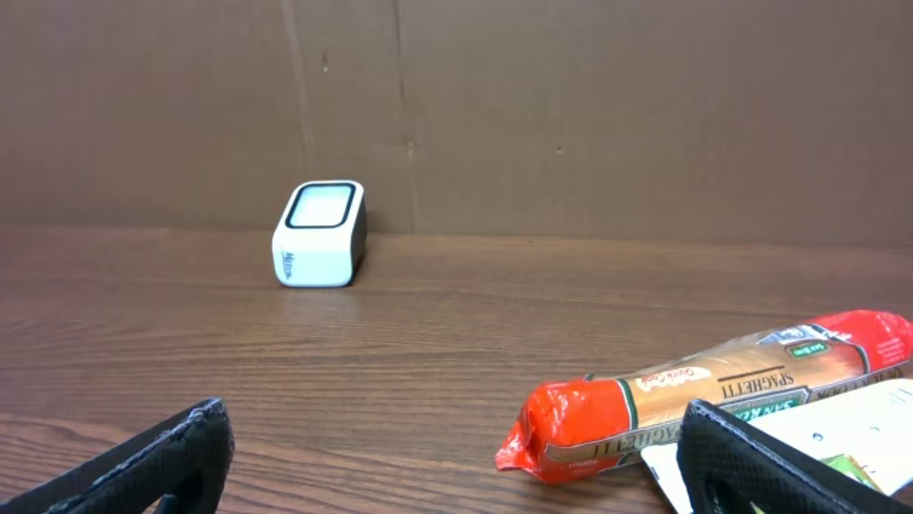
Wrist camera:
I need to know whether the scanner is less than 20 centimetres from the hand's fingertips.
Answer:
no
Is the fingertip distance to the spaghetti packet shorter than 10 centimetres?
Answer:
no
